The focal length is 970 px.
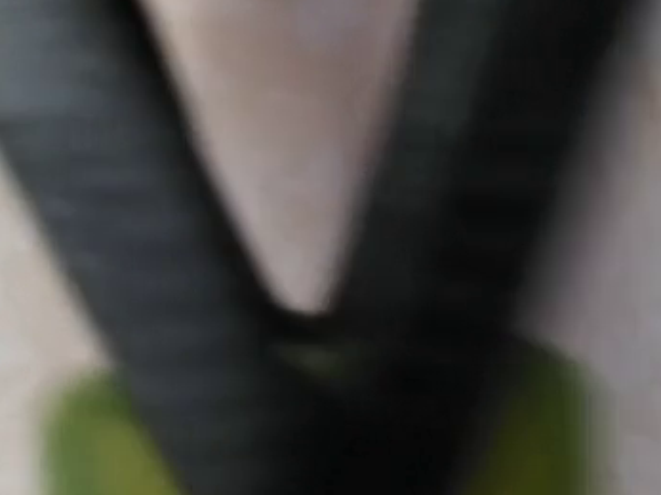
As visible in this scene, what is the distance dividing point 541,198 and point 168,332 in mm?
25

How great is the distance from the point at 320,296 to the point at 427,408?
0.124 metres

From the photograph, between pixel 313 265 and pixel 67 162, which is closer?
pixel 67 162

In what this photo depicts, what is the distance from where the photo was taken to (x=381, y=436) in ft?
0.205

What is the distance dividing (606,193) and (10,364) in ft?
0.438

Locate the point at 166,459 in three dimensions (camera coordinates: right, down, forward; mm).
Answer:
(-10, 14, 61)

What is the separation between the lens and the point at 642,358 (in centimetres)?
21.1

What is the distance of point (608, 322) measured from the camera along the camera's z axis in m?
0.209

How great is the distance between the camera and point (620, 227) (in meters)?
0.216

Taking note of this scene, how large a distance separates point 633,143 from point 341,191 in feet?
0.247

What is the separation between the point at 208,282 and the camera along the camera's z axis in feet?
0.197

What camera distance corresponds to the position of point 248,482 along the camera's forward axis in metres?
0.061

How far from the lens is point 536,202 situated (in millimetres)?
59

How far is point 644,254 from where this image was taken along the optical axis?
217mm

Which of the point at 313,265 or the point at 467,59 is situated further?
the point at 313,265

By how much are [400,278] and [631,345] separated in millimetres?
162

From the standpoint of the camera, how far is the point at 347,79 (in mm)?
198

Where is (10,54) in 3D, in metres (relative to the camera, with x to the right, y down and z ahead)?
(-0.018, -0.011, 0.054)

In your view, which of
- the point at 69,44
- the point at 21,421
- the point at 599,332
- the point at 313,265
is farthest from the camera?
the point at 599,332

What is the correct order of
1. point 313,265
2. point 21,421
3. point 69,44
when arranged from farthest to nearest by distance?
point 313,265 → point 21,421 → point 69,44

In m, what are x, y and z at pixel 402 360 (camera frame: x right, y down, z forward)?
(0.005, 0.007, 0.062)

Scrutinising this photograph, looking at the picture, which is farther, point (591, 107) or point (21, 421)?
point (21, 421)
